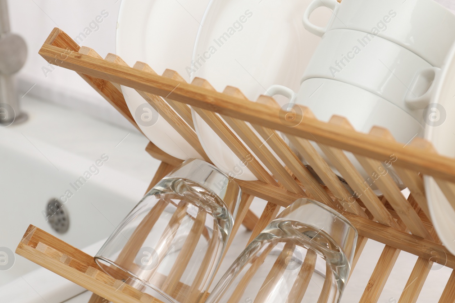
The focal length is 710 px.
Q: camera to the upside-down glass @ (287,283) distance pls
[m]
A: approx. 0.471m
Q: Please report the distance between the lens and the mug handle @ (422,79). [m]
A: approx. 0.455m
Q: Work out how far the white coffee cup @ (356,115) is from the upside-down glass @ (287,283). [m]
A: approx. 0.120m
